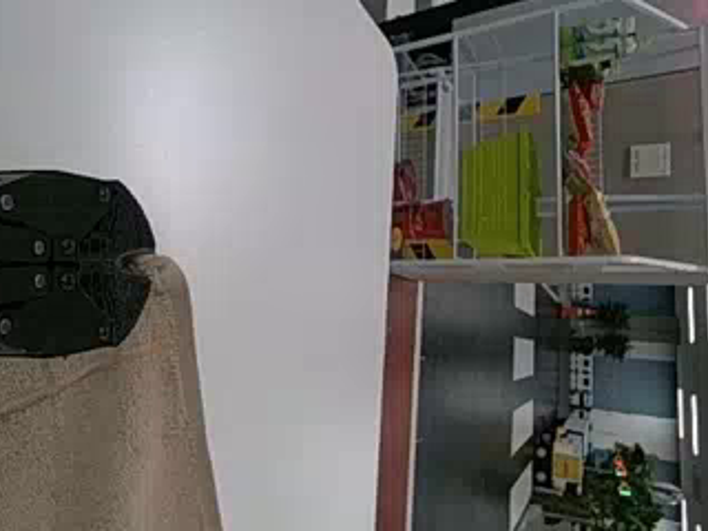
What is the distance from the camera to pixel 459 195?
4.830ft

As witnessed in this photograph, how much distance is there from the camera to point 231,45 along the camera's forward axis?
32.3 cm

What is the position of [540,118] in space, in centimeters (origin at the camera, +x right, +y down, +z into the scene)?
(76.0, -60.3, 202.3)

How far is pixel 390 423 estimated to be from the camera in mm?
2666

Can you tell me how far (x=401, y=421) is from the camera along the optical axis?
2824 mm

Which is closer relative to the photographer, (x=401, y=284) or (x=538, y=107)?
(x=538, y=107)

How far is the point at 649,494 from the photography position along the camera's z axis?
787.4 centimetres

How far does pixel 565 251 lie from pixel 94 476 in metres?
1.285

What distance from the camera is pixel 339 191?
0.463 m

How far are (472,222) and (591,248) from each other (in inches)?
12.42

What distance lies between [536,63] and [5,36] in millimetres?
1935

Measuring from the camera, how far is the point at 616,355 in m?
11.626

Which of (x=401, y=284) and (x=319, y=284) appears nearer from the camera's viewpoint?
(x=319, y=284)

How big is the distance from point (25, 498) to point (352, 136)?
402 mm

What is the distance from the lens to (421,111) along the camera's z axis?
7.402ft

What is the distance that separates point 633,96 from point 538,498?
23.825ft

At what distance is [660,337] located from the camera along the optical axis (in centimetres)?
1138.1

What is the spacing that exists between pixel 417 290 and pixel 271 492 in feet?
9.036

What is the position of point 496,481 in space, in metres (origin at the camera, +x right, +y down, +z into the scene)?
(1.497, 2.286, 5.203)

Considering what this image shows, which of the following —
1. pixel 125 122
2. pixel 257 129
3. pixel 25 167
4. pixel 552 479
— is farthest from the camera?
pixel 552 479

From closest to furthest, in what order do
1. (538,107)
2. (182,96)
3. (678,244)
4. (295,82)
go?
(182,96) → (295,82) → (678,244) → (538,107)

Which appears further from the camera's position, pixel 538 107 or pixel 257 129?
pixel 538 107

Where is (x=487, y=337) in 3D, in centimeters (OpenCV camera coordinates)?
(131.9, 71.7, 490.5)
